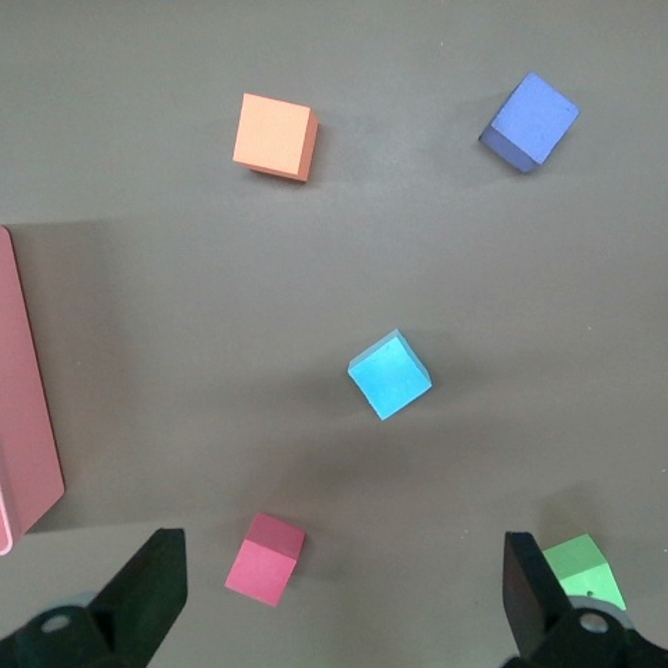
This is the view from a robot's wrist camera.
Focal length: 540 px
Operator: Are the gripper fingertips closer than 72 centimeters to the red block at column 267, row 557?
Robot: yes
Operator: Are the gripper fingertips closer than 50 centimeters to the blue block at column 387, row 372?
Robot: yes
